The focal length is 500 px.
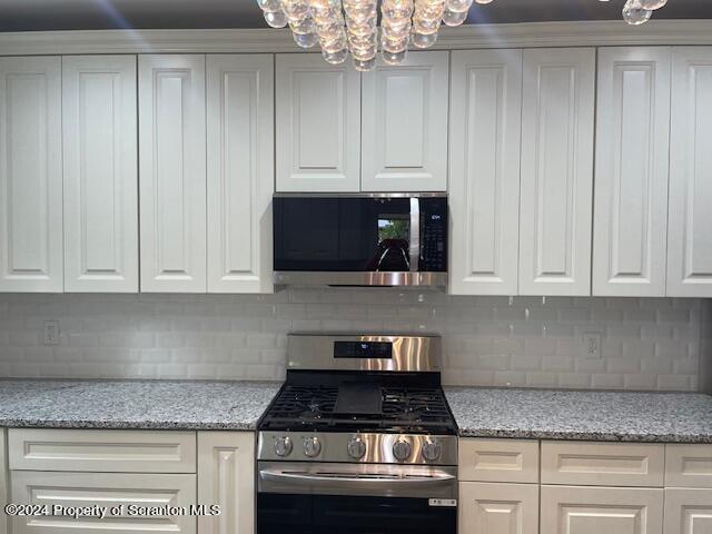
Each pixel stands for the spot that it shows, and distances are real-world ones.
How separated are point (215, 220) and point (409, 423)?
3.82 ft

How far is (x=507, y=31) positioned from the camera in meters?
2.05

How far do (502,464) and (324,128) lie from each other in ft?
4.91

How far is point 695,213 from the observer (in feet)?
6.67

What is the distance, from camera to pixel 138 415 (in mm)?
1932

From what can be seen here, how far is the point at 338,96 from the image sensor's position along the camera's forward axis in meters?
2.11

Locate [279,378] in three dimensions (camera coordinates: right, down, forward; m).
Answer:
(-0.38, 0.55, 2.47)

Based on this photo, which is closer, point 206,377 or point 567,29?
point 567,29

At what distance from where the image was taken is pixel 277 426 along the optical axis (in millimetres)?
1856

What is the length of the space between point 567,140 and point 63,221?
2.18 m

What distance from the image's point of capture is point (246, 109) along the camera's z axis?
2.13 meters

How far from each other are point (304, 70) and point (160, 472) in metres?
1.70

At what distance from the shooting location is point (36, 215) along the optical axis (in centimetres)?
219

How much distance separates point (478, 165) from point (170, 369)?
176 centimetres

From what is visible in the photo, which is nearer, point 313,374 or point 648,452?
point 648,452

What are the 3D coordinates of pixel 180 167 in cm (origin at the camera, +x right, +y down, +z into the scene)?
(-75, -43, 215)

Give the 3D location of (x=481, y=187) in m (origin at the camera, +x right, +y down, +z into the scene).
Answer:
(0.52, -0.33, 2.09)

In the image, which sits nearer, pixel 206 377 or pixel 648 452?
pixel 648 452

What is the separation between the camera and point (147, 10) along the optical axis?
7.09 ft

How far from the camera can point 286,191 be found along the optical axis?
2135mm

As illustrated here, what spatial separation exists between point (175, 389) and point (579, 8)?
2.45m
